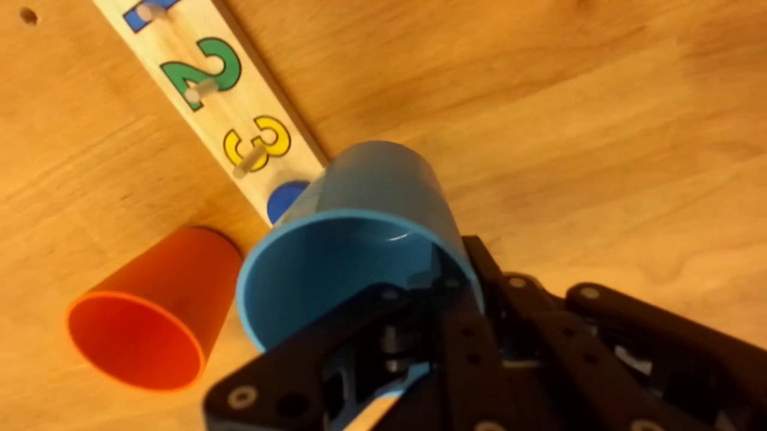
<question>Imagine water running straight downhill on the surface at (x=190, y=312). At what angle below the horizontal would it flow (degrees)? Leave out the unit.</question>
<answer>82</answer>
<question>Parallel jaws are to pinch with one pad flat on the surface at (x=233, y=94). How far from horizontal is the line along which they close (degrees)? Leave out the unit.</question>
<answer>88</answer>
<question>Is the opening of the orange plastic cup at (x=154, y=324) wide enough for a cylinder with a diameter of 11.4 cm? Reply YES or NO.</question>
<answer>NO</answer>
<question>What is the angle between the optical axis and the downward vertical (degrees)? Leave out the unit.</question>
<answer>32</answer>
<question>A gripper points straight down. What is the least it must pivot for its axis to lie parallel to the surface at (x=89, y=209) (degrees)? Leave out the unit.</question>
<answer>90</answer>
